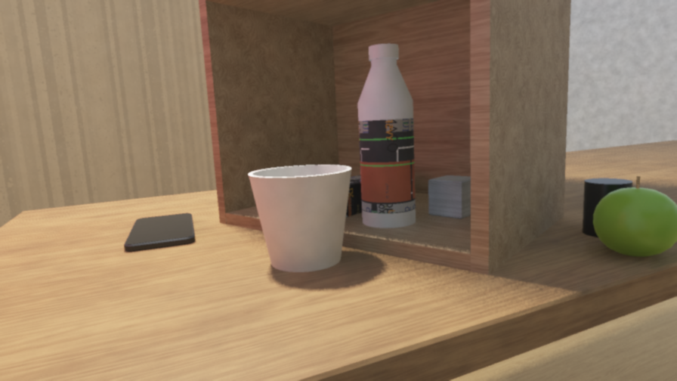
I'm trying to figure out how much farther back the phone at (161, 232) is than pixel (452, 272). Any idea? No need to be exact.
15 centimetres

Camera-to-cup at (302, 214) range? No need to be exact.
35 centimetres

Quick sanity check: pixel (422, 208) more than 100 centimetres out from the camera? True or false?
false

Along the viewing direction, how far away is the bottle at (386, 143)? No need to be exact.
42 centimetres

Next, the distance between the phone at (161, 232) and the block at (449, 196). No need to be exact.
33 centimetres

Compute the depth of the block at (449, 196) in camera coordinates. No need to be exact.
46 centimetres

